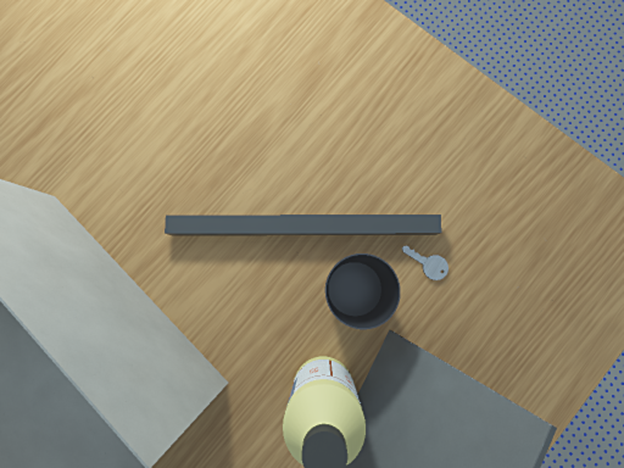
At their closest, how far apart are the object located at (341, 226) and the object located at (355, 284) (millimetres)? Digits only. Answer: 28
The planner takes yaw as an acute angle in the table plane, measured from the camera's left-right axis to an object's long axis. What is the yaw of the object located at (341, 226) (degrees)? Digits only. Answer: 0
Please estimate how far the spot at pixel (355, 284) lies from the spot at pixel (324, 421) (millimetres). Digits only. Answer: 164
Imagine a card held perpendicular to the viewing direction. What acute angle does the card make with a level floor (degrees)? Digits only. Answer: 8
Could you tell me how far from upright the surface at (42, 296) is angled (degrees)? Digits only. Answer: 0
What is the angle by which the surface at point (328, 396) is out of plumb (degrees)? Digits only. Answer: 32
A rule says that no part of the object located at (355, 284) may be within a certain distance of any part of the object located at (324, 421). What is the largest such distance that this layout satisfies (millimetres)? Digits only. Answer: 44
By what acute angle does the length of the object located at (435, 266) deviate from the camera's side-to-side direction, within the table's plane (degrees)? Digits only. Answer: 24
